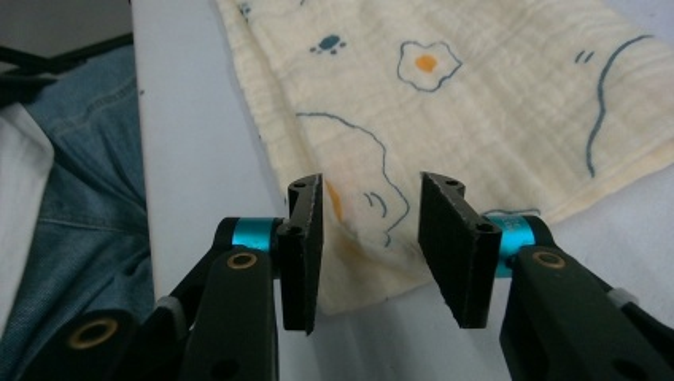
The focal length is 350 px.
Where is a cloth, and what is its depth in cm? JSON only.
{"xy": [479, 103], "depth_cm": 13.8}
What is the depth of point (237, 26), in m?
0.190
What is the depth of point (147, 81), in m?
0.179
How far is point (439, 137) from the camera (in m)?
0.133
